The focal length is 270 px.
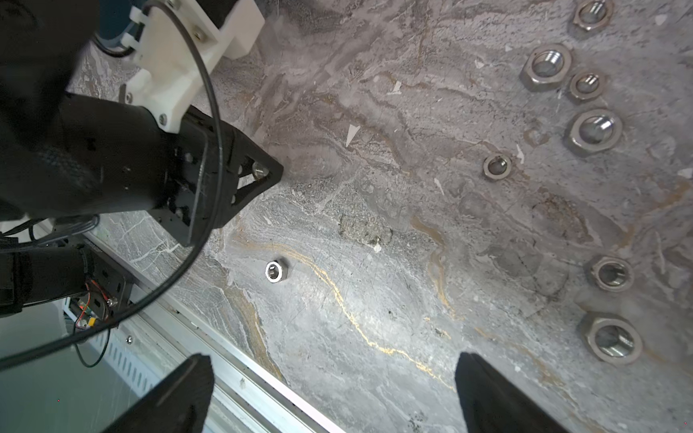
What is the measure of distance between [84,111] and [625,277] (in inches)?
11.88

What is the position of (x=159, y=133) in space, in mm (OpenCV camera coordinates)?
(-105, -43, 145)

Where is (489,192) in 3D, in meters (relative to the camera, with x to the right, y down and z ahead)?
(0.101, -0.016, 0.195)

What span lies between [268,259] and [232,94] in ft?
0.561

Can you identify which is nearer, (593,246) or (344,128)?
(593,246)

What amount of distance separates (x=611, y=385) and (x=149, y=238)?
44.1cm

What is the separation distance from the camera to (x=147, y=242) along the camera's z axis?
12.84 inches

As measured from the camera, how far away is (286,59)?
0.856 ft

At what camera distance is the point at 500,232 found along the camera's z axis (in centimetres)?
19.2

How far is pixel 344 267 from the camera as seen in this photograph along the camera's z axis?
0.232 m

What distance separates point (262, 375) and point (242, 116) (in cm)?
24.6

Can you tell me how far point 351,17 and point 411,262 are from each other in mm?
205

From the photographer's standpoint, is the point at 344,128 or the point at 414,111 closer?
the point at 414,111

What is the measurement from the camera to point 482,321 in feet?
0.637

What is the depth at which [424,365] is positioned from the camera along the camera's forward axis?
20.7cm

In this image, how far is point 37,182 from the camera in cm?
10.7

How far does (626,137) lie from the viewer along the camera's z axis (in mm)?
169

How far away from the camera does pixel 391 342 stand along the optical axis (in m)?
0.216

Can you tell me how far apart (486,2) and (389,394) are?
0.287 metres

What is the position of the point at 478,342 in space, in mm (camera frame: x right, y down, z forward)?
(94, 83, 195)

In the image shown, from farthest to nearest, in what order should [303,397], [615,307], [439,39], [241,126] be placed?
[241,126]
[303,397]
[439,39]
[615,307]

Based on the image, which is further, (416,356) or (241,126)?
(241,126)

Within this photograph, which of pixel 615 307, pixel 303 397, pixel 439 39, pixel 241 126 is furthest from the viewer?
pixel 241 126
